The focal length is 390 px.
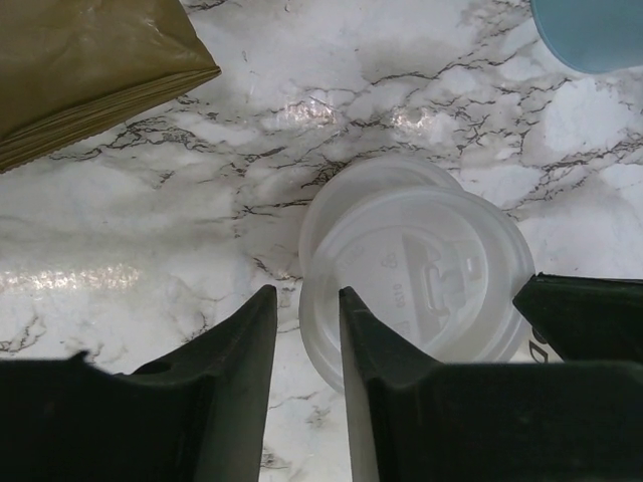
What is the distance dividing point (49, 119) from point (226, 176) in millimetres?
79

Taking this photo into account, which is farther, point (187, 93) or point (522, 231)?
point (522, 231)

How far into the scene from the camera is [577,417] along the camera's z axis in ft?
0.101

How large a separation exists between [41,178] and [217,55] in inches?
3.76

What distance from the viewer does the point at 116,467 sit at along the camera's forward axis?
0.156ft

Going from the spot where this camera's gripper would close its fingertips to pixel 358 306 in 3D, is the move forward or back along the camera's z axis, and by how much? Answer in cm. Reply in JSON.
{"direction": "back", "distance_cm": 2.9}

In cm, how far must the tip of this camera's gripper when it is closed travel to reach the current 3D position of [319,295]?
0.9

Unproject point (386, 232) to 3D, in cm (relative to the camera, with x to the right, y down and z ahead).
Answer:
(2.4, -0.5, 15.5)

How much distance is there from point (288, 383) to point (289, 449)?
49 millimetres

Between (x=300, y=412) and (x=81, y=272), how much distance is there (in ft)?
0.480

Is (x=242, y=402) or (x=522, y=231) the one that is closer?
(x=242, y=402)

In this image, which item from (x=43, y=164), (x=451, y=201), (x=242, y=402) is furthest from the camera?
(x=43, y=164)

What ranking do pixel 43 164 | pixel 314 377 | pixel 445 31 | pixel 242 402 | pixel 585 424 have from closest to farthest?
pixel 585 424
pixel 242 402
pixel 43 164
pixel 445 31
pixel 314 377

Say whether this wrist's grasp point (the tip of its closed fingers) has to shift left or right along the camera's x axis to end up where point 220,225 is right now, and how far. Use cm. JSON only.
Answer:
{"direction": "left", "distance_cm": 4.6}

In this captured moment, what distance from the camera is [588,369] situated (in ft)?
0.110

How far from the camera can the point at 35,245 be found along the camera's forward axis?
179 mm

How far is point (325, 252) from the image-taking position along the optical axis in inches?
5.96

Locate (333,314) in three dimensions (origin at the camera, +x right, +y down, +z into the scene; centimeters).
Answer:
(0.4, 2.8, 16.0)

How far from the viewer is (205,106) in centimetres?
18.2

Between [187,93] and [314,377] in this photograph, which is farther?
[314,377]

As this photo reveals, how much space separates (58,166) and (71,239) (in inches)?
1.33

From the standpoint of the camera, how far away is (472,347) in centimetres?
16.4

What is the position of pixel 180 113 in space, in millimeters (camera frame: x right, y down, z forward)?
(-66, -61, 180)

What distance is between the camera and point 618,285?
123 mm

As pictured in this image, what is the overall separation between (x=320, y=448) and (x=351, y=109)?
0.682 feet

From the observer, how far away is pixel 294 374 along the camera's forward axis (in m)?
0.233

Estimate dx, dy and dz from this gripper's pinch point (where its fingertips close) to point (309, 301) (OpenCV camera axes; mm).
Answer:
(1, 3, 6)
